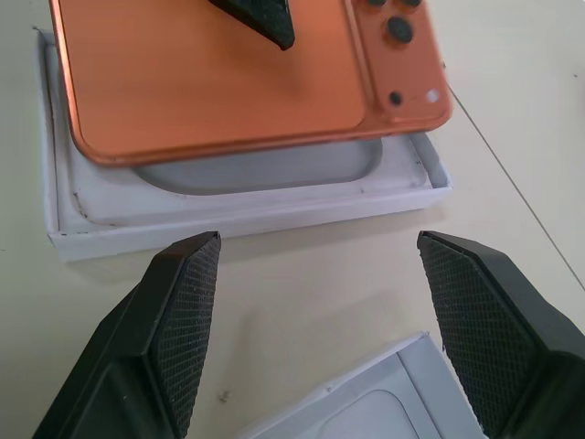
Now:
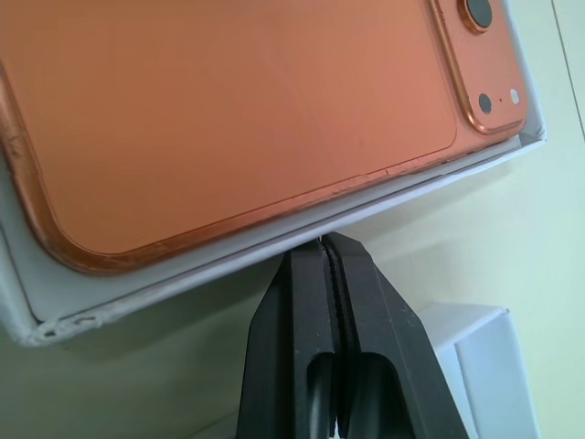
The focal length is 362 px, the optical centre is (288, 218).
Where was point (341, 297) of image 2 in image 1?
on the gripper
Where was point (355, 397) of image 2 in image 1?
on the gripper
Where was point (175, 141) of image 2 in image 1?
out of view
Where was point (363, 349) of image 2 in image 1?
on the gripper
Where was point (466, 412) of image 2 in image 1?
out of view
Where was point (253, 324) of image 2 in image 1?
on the gripper
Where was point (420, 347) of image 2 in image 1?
on the gripper
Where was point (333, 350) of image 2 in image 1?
on the gripper
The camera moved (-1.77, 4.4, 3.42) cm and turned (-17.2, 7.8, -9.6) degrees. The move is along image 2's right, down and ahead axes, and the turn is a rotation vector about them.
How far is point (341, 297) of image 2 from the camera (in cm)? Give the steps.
Match in image 1: it moves with the camera, so can't triangulate
Estimated depth ≈ 6.9 cm
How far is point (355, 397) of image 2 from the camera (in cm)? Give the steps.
Match in image 1: it moves with the camera, so can't triangulate
Estimated depth ≈ 6.1 cm
